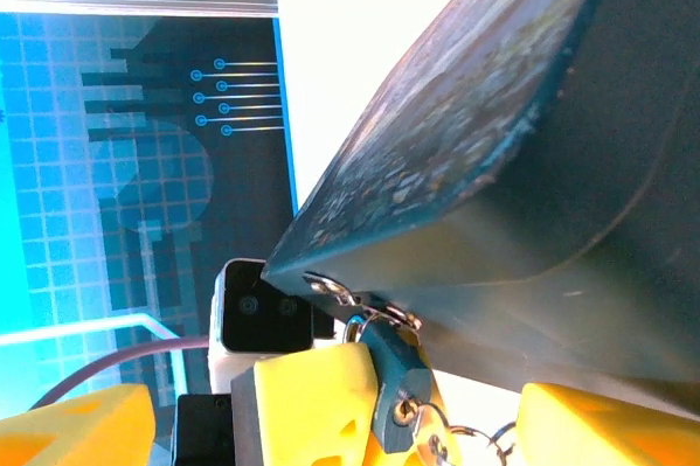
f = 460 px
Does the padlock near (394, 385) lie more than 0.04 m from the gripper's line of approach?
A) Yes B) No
B
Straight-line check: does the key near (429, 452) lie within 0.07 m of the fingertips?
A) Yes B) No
A
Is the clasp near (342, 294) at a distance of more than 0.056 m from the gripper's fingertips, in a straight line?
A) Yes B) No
B
